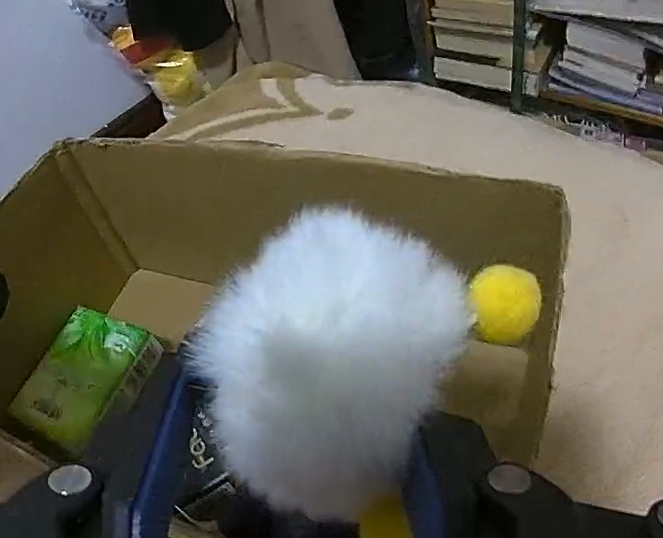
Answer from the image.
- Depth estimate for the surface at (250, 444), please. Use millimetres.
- roughly 104 millimetres
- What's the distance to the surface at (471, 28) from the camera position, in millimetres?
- roughly 938 millimetres
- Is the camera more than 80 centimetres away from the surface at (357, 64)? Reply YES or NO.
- YES
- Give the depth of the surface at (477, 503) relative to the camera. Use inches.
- roughly 3 inches
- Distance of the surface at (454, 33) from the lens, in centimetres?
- roughly 97 centimetres
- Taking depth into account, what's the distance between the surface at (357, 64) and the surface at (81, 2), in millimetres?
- roughly 562 millimetres
